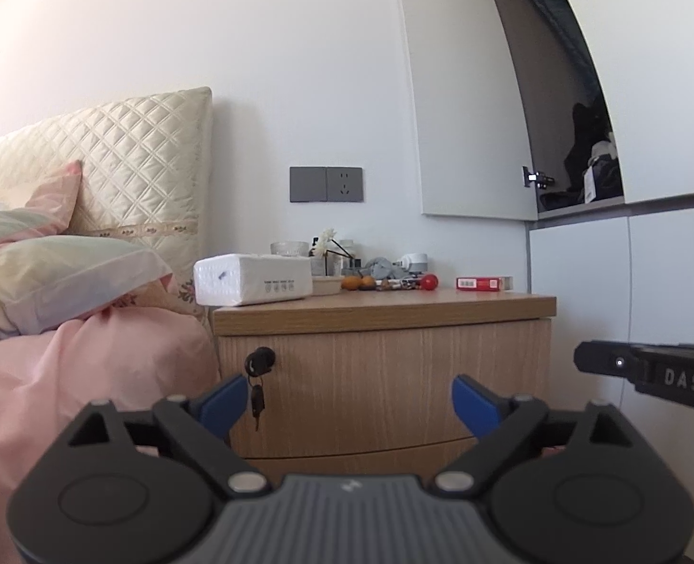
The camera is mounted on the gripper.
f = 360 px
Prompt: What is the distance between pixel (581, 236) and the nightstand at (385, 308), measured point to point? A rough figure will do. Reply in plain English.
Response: The segment joining pixel (581, 236) and the nightstand at (385, 308) has a length of 61 cm.

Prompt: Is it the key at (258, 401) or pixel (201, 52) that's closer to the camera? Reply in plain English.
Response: Looking at the key at (258, 401) and pixel (201, 52), the camera sits closer to the key at (258, 401).

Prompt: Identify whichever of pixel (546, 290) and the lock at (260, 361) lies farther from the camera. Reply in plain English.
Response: Looking at pixel (546, 290) and the lock at (260, 361), the one further back is pixel (546, 290).

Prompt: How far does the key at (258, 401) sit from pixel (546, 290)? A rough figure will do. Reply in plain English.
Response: Taking depth into account, pixel (546, 290) and the key at (258, 401) are 79 cm apart.

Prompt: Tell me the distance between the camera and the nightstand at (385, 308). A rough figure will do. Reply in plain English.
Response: Seen from the camera, the nightstand at (385, 308) lies at a depth of 36 cm.

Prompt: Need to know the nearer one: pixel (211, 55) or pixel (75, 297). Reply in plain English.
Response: Comparing pixel (211, 55) with pixel (75, 297), the nearer to the camera is pixel (75, 297).

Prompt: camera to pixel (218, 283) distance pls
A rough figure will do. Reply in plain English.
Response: From where the picture was taken, pixel (218, 283) is about 39 cm away.

